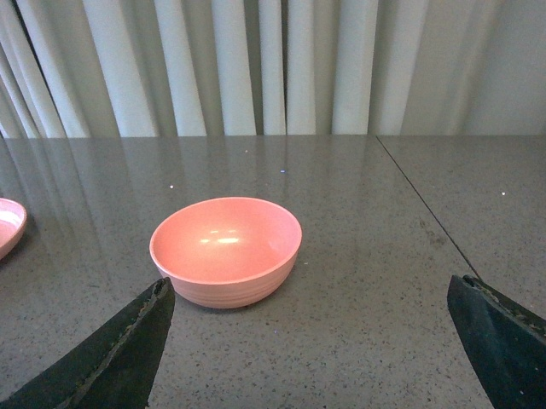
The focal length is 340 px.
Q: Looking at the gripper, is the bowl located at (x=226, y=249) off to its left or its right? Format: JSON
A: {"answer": "left"}
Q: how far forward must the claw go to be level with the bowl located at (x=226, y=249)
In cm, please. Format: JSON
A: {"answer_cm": 21.9}
